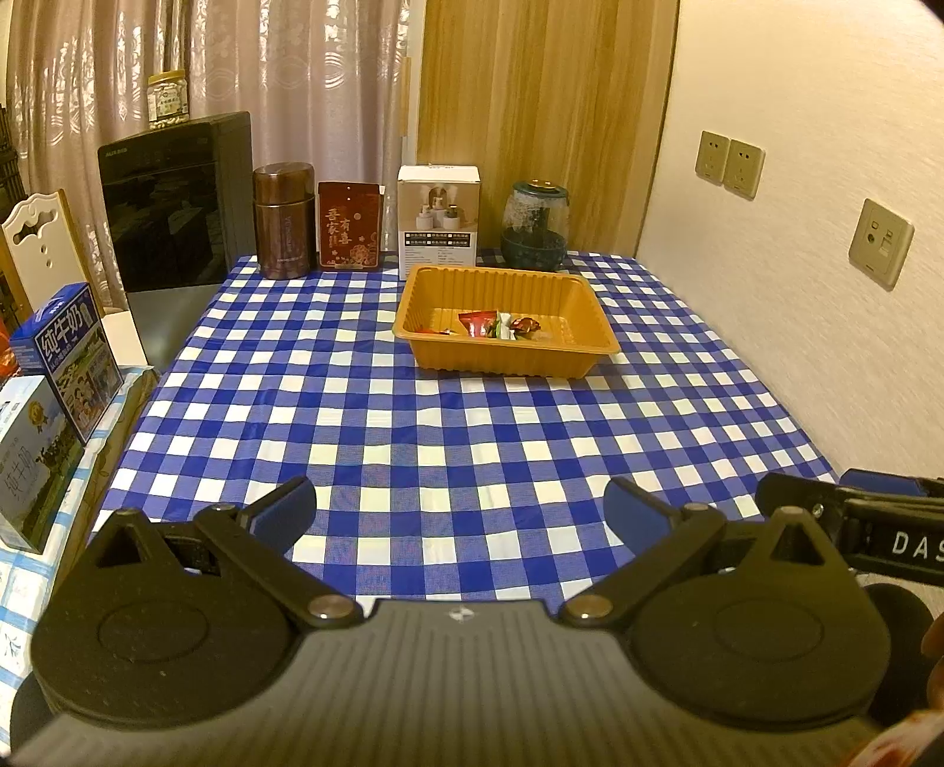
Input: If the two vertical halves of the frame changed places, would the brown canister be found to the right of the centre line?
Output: yes
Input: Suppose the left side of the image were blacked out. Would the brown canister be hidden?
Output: yes
